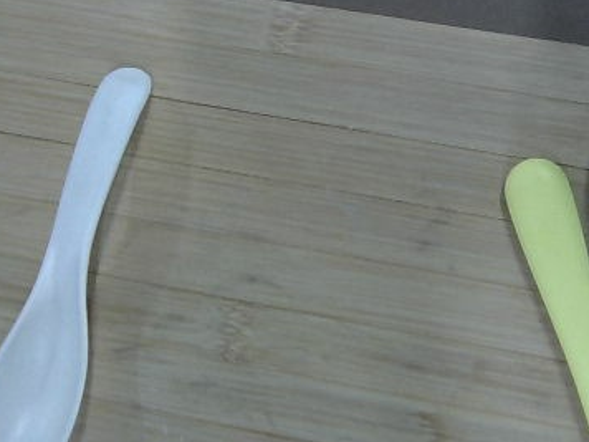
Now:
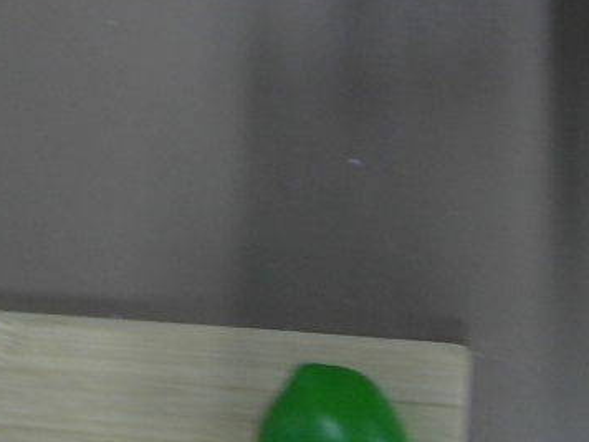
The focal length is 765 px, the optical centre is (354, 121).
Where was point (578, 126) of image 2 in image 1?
out of view
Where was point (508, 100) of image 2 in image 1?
out of view
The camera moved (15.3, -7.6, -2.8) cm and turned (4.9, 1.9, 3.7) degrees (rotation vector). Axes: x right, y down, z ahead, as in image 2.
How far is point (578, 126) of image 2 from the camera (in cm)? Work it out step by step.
Same point in image 1: out of view, so can't triangulate
Depth ≈ 31.3 cm
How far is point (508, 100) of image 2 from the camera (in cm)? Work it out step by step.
Same point in image 1: out of view, so can't triangulate
Depth ≈ 31.6 cm
